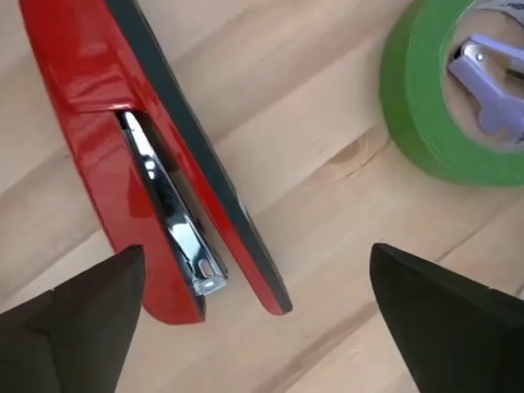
**Question:** Measure how far the lilac staple remover seen at 495,102 sits above or below the gripper's centerline in the wrist view.
**Answer:** Just 3.9 centimeters up.

**Question:** How far is the lilac staple remover seen at 495,102 laterally from where the fingertips are?
**Answer:** From here, 13.3 centimeters to the right.

**Question:** I'd like the distance from the camera to the lilac staple remover seen at 495,102.
**Answer:** That's 18.7 centimeters.

